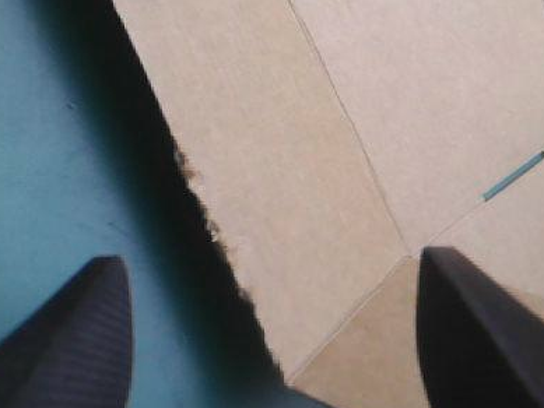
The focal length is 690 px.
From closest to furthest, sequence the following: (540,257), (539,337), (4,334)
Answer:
1. (539,337)
2. (4,334)
3. (540,257)

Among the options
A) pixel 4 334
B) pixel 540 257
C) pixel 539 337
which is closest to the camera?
pixel 539 337

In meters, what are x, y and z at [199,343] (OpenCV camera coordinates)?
(-0.024, 0.046, 0.238)

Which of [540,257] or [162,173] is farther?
[540,257]

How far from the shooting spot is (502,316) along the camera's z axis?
3.70 inches

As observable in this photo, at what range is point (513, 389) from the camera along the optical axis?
82mm

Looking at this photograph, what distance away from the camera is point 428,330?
11.5 centimetres

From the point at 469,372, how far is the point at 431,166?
22.5 centimetres

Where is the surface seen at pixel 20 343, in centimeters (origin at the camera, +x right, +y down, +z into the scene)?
(-3.2, 1.7, 9.0)

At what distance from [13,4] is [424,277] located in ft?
0.568

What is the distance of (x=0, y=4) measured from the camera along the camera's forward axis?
0.221 meters

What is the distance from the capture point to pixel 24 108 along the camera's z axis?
0.721 ft

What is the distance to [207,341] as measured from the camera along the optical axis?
0.240 metres

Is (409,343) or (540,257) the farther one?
(540,257)

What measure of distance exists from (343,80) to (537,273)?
0.135 meters

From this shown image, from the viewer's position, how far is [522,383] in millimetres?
80

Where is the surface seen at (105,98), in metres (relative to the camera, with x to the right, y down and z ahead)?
(-0.057, -0.036, 0.235)

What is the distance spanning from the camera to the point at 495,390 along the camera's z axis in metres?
0.088

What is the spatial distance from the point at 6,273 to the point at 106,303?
4.61 inches

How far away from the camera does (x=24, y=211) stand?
8.44 inches

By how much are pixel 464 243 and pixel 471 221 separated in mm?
13
